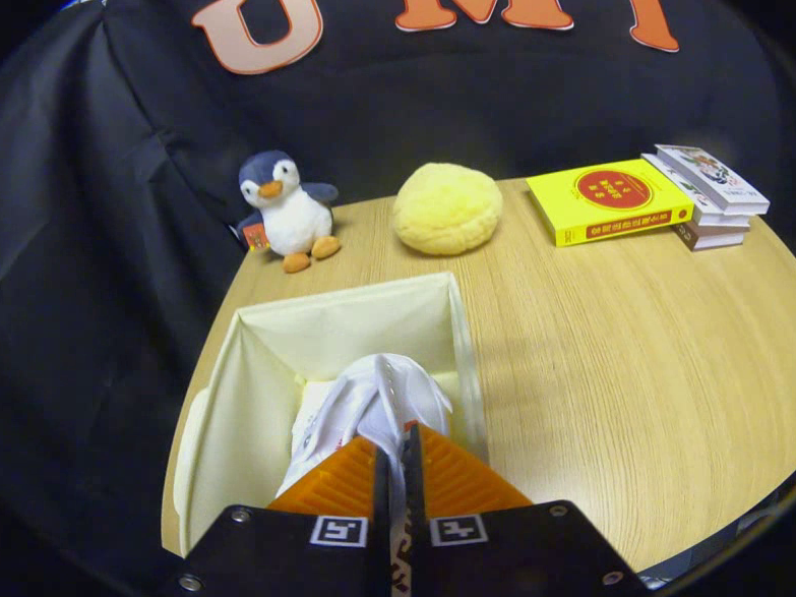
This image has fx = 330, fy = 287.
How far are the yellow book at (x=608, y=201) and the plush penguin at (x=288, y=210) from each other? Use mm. approx. 504 millimetres
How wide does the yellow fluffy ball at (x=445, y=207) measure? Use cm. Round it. approx. 15 centimetres
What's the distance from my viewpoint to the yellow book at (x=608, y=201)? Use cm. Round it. approx. 42 centimetres
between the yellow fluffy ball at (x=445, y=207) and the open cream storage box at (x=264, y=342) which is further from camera the yellow fluffy ball
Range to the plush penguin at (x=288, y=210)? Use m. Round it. approx. 0.49 metres
